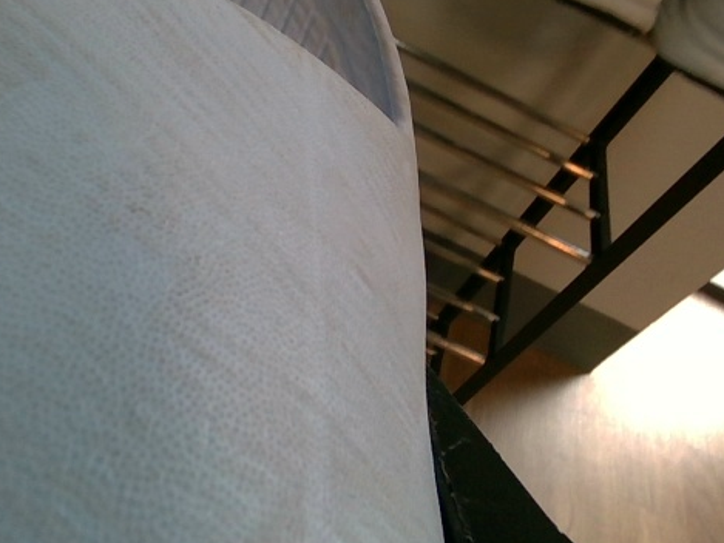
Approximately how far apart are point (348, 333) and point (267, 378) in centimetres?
1.1

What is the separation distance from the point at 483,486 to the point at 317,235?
0.034 metres

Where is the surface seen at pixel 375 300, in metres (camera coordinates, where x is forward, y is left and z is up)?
(0.070, -0.002, -0.003)

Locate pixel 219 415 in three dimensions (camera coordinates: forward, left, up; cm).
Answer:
(5.8, 1.3, -1.3)

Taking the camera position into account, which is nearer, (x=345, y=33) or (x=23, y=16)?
(x=23, y=16)

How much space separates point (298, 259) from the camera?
6.4 centimetres

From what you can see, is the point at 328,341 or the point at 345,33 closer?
the point at 328,341

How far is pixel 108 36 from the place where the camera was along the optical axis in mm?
60

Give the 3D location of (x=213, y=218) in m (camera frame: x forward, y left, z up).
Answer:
(0.060, 0.015, 0.005)

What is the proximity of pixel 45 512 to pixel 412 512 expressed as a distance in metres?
0.037

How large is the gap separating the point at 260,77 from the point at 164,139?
0.047 ft

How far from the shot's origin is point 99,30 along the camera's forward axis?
0.060 metres

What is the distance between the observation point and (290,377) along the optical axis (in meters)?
0.061

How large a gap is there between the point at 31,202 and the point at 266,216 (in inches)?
0.87

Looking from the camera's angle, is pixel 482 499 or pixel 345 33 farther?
pixel 345 33

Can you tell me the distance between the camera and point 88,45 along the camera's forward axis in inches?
2.32

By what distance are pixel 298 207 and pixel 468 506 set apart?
37 millimetres

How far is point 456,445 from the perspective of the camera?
0.242 ft

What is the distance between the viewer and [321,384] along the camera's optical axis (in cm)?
6.4

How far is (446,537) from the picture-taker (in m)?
0.066

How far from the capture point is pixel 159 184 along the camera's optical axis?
0.059 meters
